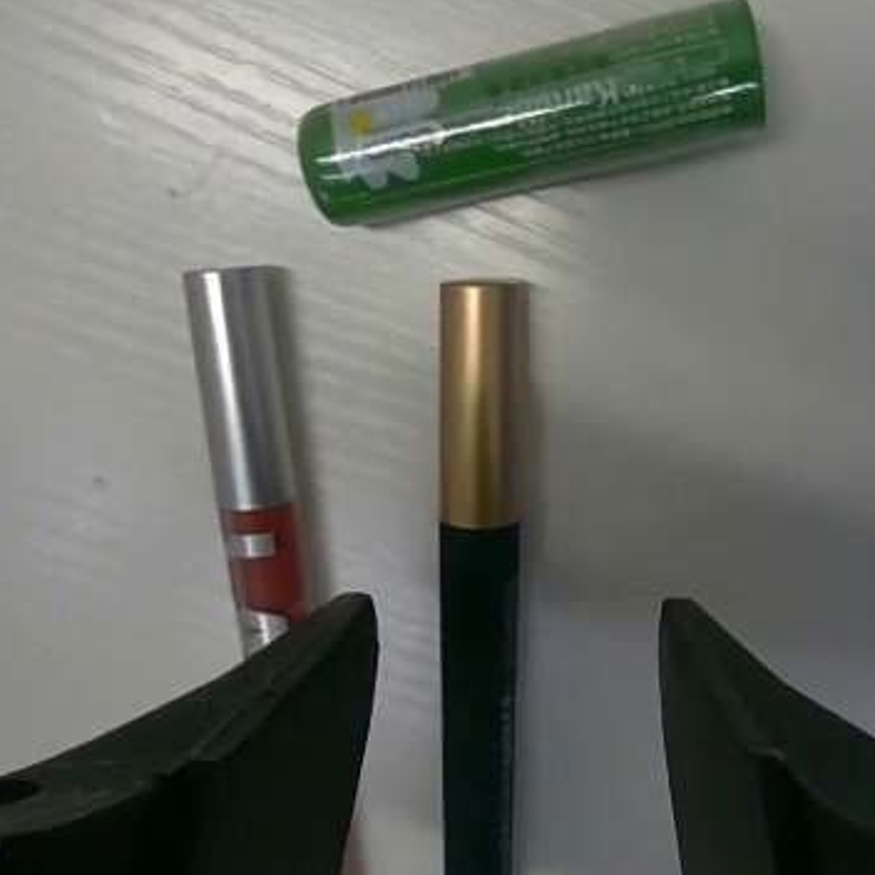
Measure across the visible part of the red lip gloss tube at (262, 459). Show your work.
True size ≈ 1.3 cm
Endpoints: (212, 463), (292, 457)
Size in the image = √((292 - 212)² + (463 - 457)²) = 80 px
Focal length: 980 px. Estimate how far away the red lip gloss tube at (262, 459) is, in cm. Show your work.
Distance = focal length × true size / size in the image = 980 × 1.3 / 80 = 15.9 cm
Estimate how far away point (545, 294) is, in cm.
15.9
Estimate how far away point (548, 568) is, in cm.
17.1
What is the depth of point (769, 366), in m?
0.159
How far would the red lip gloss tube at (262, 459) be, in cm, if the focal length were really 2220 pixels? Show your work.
Distance = focal length × true size / size in the image = 2220 × 1.3 / 80 = 36.1 cm
